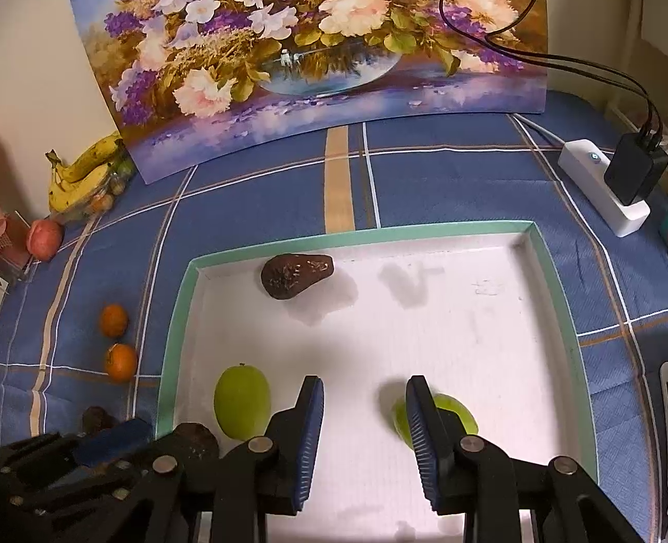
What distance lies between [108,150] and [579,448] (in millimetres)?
620

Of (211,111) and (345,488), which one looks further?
(211,111)

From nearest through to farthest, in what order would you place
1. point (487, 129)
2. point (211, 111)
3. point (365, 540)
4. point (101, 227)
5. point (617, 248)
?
1. point (365, 540)
2. point (617, 248)
3. point (487, 129)
4. point (211, 111)
5. point (101, 227)

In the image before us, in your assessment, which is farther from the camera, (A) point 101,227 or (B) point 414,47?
(A) point 101,227

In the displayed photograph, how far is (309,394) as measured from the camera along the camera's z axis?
0.328 ft

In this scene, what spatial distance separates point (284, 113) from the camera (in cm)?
35.2

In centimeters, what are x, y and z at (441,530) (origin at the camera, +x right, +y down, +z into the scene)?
(6.2, 15.5, 13.5)

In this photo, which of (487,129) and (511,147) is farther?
(487,129)

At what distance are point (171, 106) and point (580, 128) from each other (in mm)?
537

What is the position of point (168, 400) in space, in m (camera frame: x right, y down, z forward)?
(-0.127, 0.093, 0.201)

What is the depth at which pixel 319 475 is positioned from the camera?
17.1cm

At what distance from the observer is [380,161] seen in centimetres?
30.6

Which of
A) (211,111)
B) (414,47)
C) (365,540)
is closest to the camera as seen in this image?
(365,540)

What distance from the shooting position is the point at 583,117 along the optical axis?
1.022 ft

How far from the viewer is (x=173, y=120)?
34.8 centimetres

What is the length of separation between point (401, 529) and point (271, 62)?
17.51 inches

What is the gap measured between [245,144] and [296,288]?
24.9 centimetres

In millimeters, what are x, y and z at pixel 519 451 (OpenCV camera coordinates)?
(115, 111, 149)

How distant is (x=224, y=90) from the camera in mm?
327

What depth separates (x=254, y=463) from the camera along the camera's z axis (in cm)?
6.6

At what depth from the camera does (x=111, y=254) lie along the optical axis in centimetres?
34.4

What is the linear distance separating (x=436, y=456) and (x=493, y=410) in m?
0.14
